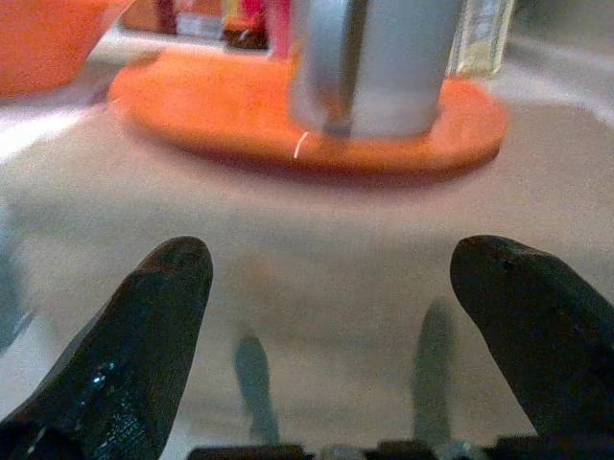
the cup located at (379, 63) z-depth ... 15.2 cm.
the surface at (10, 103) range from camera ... 21.6 cm.
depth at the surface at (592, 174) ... 17.5 cm.
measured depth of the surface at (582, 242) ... 12.8 cm.
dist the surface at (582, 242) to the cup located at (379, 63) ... 9.7 cm.
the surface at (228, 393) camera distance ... 19.4 cm.
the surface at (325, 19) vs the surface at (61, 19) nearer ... The surface at (325, 19).
